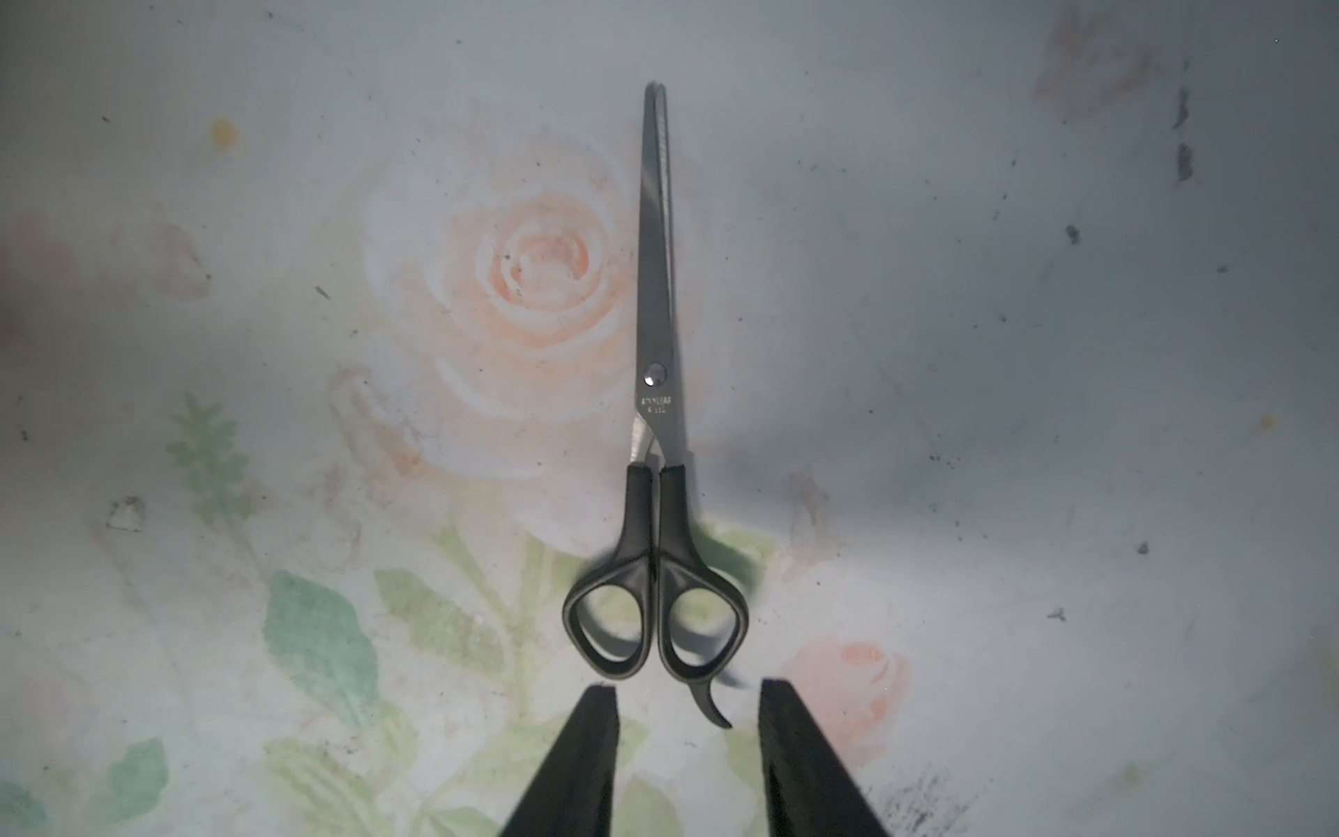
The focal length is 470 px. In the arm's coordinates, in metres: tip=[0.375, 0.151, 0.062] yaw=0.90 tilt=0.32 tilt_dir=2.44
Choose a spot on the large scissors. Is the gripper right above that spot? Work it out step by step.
Large scissors: at (657, 568)
Spot straight below the gripper: (673, 587)
Gap right in the picture: about -0.004 m
Gap up in the picture: about 0.005 m
Picture right, in the arm's axes = (cos(yaw), sin(yaw)) = (cos(0.90), sin(0.90)) = (0.622, 0.783)
Picture up, in the arm's axes = (-sin(yaw), cos(yaw)) = (-0.783, 0.622)
Move = gap right * picture right + gap up * picture up = -0.004 * (0.622, 0.783) + 0.005 * (-0.783, 0.622) = (-0.006, 0.000) m
New position = tip + move = (0.375, 0.151) + (-0.006, 0.000) = (0.369, 0.151) m
Length of the move = sqrt((-0.006)^2 + 0.000^2) = 0.006 m
Lined up (within 0.02 m)? 0.006 < 0.02, so yes
